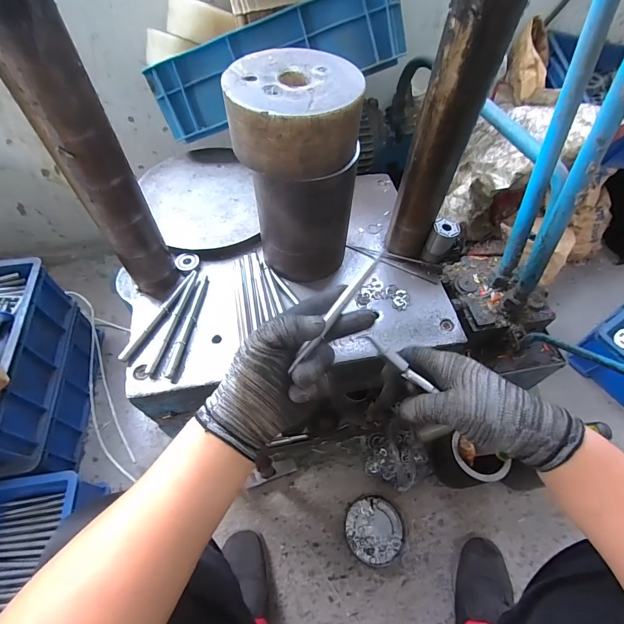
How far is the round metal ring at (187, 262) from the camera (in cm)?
53.6
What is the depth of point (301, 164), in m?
0.389
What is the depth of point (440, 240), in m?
0.517
